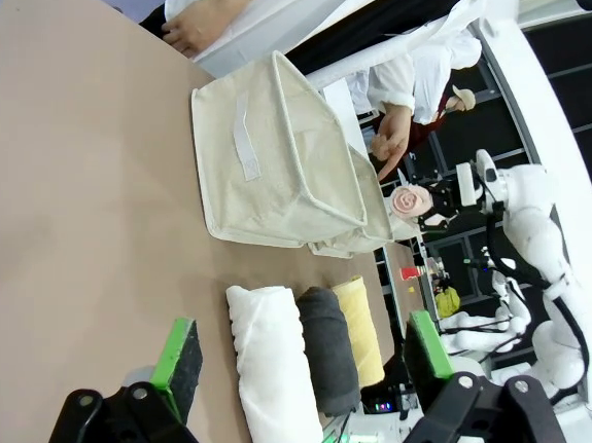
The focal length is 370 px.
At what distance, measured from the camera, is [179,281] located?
0.375 meters

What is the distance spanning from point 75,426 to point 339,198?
62.2 centimetres

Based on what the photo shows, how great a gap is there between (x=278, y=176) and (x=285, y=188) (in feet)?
0.054

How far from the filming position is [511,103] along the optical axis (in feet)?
11.516

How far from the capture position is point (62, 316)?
0.237 meters

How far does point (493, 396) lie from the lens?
90 millimetres

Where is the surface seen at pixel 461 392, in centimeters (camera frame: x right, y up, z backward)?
(4.6, -4.7, -8.9)

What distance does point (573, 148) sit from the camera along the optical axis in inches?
124.17

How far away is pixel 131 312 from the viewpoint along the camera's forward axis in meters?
0.301

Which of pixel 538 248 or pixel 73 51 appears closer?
pixel 73 51

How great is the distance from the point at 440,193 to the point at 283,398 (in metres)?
0.528

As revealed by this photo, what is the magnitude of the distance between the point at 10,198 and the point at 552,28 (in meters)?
4.950

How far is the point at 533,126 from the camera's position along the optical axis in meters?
3.337

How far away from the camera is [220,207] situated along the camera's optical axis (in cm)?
45.1

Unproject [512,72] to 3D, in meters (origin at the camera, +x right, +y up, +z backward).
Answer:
(2.405, 1.661, -3.433)

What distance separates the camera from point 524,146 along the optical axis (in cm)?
346.9

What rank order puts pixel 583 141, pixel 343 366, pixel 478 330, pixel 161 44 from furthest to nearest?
pixel 583 141 > pixel 478 330 > pixel 343 366 > pixel 161 44

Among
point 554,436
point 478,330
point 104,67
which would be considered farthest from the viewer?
point 478,330

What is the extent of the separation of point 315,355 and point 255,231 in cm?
22.1

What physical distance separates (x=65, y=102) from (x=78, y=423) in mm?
309

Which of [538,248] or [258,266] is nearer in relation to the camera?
[258,266]

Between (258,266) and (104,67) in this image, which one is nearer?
(104,67)

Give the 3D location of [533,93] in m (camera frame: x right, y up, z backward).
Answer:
(2.606, 1.410, -3.336)
